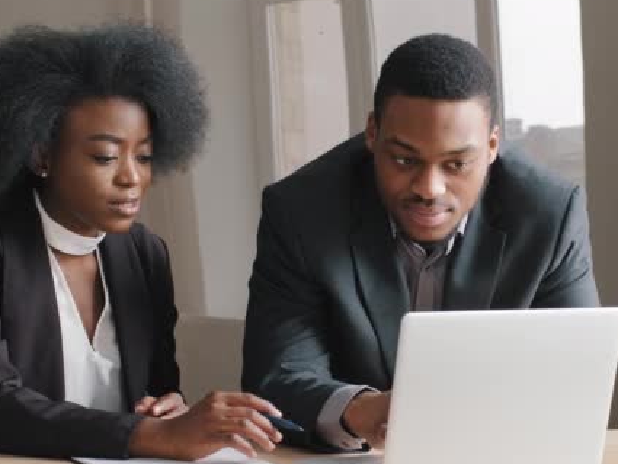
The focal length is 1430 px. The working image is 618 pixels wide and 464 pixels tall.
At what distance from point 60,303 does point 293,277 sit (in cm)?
44

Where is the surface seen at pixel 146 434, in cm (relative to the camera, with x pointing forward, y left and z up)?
(212, 24, -30)

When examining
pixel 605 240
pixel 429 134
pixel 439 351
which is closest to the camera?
pixel 439 351

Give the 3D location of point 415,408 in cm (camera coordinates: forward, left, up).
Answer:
(185, -14, -23)

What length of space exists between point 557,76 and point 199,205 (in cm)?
109

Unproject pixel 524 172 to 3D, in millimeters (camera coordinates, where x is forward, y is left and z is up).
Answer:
(2629, -393, 109)

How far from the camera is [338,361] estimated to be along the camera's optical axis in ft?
8.44

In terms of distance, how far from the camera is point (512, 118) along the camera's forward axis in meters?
3.76

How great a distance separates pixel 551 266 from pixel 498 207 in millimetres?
144

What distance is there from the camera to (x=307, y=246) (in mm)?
2513

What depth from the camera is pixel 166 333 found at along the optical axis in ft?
9.12

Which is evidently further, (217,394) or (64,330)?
(64,330)

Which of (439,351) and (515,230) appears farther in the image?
(515,230)

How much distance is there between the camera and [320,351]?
98.7 inches

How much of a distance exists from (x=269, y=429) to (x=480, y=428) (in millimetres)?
310

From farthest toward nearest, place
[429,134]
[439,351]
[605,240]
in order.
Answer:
[605,240] > [429,134] > [439,351]

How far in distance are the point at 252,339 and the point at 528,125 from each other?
1485 mm

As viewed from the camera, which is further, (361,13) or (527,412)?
(361,13)

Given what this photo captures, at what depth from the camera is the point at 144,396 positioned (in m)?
2.69

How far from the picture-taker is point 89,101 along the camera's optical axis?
2.56m

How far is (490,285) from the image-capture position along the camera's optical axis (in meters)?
2.54

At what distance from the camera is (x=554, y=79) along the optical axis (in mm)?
3682

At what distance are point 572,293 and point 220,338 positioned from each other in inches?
66.7
